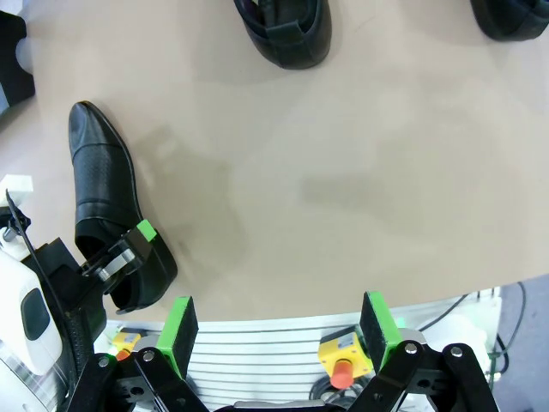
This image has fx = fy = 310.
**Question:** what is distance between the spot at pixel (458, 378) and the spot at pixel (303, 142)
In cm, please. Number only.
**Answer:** 27

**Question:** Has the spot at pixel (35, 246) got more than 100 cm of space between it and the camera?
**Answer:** no

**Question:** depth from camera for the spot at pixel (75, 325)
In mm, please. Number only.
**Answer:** 181

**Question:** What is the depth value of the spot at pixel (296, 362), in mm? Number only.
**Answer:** 579

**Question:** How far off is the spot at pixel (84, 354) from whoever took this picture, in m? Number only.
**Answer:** 0.19

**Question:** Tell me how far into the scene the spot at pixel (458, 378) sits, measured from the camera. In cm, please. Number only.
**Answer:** 7

